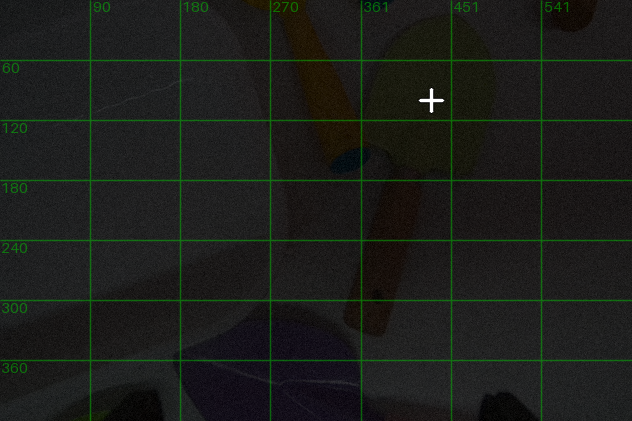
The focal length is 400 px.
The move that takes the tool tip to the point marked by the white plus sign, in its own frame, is 6.3 centimeters right, 2.3 centimeters up and 18.6 centimeters forward.
